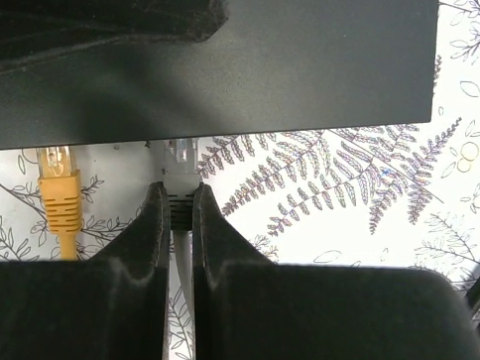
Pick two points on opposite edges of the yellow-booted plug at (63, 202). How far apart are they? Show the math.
Actual size ≈ 1.2 cm
Opposite edges: (44, 204), (79, 202)
Apparent size = sqrt((79 - 44)^2 + (204 - 202)^2) = 35 px
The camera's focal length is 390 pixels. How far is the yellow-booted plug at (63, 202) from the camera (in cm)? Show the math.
Depth = focal length * actual size / apparent size = 390 * 1.2 / 35 = 13.4 cm
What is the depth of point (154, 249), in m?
0.086
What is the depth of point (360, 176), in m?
0.162
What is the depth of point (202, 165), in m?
0.154
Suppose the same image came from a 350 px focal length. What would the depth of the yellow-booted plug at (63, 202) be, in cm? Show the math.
Depth = focal length * actual size / apparent size = 350 * 1.2 / 35 = 12.0 cm
